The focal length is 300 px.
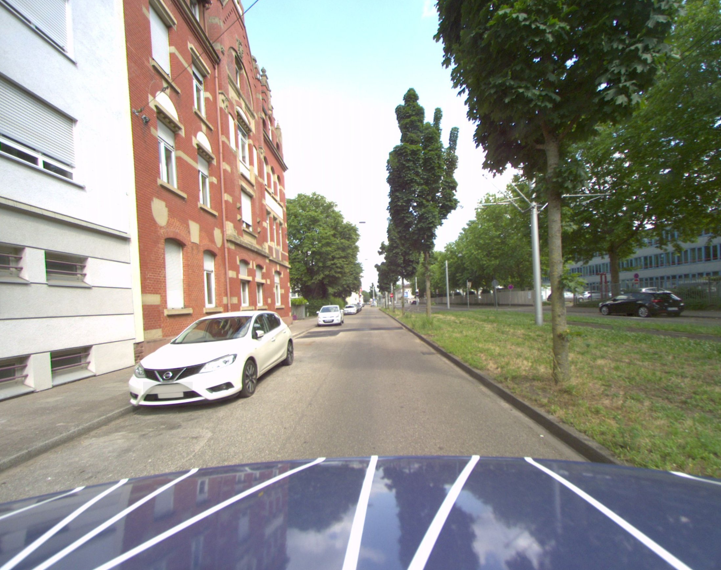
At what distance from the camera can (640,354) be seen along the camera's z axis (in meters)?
6.80

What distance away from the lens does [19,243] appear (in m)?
6.02

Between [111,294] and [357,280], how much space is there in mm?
61229

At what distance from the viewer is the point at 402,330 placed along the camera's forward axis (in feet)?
54.2

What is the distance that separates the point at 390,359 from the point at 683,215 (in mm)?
25035

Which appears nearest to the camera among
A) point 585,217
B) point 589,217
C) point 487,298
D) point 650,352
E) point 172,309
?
point 650,352

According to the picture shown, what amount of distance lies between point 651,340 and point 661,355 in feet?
5.95

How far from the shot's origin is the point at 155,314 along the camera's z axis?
933 cm

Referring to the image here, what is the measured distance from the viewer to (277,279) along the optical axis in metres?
22.2

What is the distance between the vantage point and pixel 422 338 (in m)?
12.0

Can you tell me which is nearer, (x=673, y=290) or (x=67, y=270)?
(x=67, y=270)

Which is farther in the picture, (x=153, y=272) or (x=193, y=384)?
(x=153, y=272)

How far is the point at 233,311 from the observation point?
46.0ft

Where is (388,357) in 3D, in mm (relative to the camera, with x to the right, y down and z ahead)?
(840, 2167, 8714)

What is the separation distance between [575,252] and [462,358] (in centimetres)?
2777

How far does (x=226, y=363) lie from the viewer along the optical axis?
191 inches

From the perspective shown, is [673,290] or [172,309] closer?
[172,309]

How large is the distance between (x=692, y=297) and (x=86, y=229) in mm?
29806

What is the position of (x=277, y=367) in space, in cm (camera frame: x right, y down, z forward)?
(-193, 192, 696)

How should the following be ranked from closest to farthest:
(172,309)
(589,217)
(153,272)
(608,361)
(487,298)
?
(608,361) → (153,272) → (172,309) → (589,217) → (487,298)

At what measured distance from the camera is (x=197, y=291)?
1166cm

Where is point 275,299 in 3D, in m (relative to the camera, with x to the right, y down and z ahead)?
(-5.78, 1.06, 20.77)

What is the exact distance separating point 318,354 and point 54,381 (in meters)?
6.15
